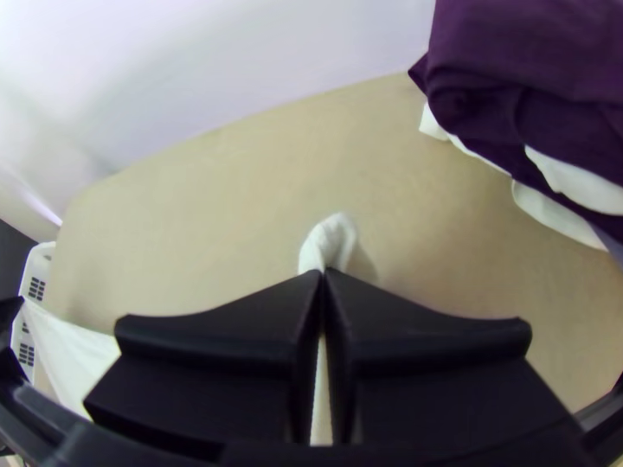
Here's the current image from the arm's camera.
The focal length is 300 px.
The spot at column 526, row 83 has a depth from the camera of 108 mm.
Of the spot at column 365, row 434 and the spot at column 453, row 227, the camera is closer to the spot at column 365, row 434.
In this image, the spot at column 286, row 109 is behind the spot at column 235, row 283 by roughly 80 mm.
